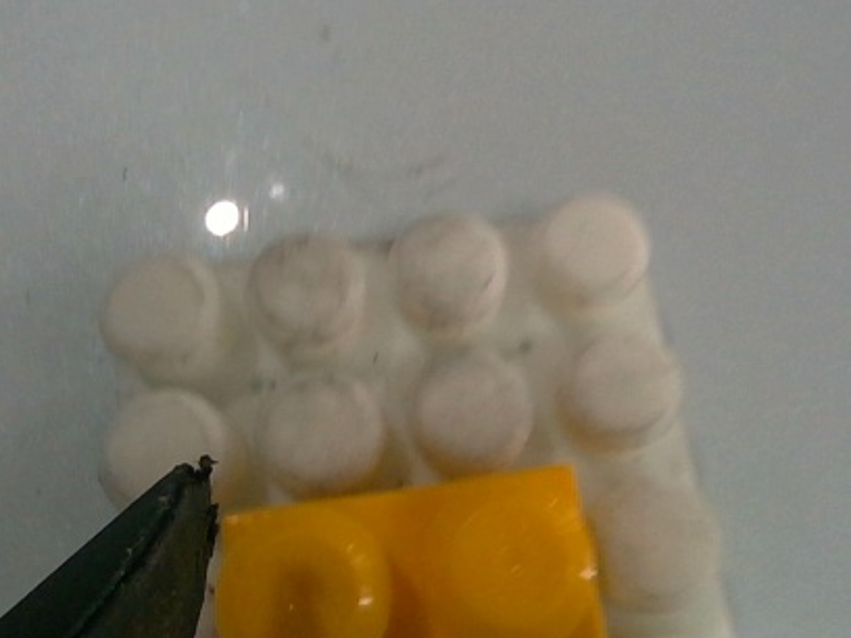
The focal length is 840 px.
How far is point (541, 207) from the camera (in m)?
0.217
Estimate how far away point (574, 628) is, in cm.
13.0
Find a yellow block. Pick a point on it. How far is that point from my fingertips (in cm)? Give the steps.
Where the fingertips would meet: pixel (527, 452), depth ≈ 10.2 cm
Yellow block: pixel (466, 576), depth ≈ 12.8 cm
Forward = object depth − fingertip depth = 12.8 − 10.2 = 2.6 cm
Right of the fingertips ≈ -0.7 cm
Down from the fingertips ≈ 2.5 cm
Straight-line distance = √(forward² + right² + down²) = √(2.6² + (-0.7)² + 2.5²) = 3.7 cm
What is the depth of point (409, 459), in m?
0.172
